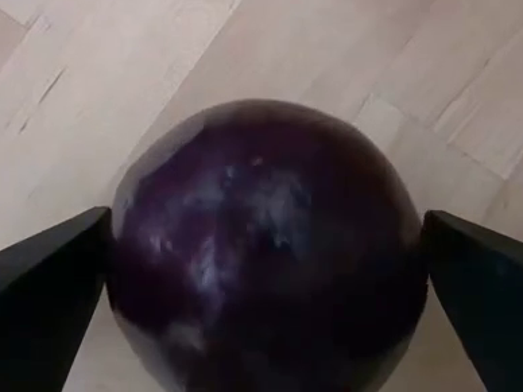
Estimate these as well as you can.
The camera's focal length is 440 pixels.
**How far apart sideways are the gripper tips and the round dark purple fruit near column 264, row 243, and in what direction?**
0.004 m to the left

